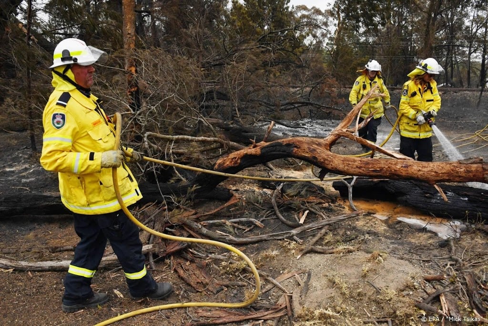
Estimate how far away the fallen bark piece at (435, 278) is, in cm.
284.6
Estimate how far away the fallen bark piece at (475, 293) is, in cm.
263.9
